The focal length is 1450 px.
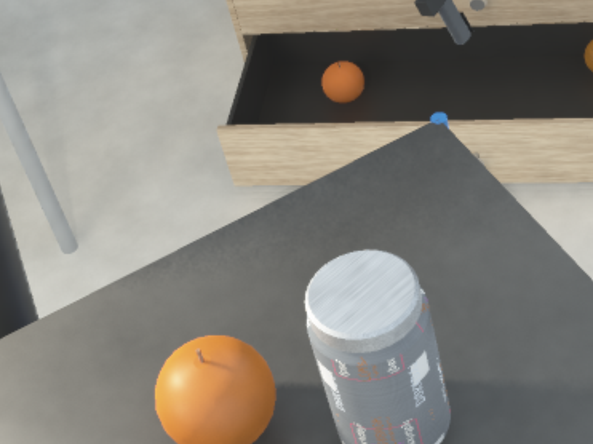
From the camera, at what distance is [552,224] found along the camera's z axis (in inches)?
86.97

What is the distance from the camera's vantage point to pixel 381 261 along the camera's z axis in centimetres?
76.3

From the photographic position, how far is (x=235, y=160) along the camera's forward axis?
234.1cm

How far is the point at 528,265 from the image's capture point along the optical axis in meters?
0.90

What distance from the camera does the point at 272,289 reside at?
92.5 cm

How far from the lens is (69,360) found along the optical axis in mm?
919

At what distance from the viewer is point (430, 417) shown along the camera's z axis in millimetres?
793

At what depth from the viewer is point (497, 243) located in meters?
0.91
